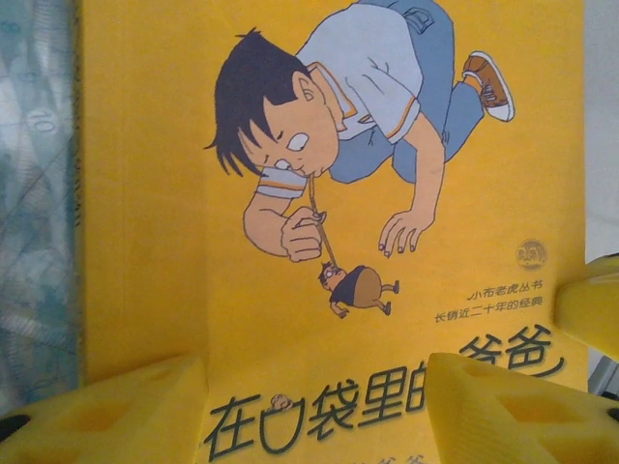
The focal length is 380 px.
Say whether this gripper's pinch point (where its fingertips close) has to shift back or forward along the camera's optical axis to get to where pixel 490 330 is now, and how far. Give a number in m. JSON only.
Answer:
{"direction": "forward", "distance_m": 0.031}

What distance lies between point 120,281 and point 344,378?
6.6 cm

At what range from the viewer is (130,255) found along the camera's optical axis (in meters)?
0.086

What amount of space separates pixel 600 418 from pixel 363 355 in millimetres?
59

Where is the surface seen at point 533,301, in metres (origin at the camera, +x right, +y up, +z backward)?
(0.077, -0.024, -0.129)

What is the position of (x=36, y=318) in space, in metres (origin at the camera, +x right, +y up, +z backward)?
(-0.063, -0.020, -0.086)

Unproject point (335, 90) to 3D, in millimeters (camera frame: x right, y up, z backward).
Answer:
(7, 38, -101)

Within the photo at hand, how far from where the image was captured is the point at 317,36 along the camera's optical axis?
98 millimetres

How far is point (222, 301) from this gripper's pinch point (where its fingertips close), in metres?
0.029

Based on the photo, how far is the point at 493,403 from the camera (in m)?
0.066

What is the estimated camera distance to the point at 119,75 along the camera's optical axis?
0.083 meters

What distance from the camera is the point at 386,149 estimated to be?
0.355ft

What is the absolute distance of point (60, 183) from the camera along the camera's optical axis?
87mm

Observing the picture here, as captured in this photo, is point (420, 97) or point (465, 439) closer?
point (465, 439)

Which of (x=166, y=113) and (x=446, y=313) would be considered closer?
(x=166, y=113)

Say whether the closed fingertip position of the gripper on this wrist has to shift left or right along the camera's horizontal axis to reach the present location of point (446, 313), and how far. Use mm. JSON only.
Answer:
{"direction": "right", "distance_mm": 41}

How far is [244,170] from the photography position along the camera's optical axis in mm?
94

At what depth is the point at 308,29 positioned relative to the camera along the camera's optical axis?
97 millimetres

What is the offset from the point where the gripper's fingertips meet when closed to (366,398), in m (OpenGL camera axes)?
(0.015, -0.015, -0.019)

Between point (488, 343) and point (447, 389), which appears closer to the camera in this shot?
point (447, 389)

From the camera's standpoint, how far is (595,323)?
11.2 cm

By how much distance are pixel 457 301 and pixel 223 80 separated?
0.307 ft

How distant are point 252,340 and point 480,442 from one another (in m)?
0.056

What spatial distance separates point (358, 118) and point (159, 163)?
2.10 inches
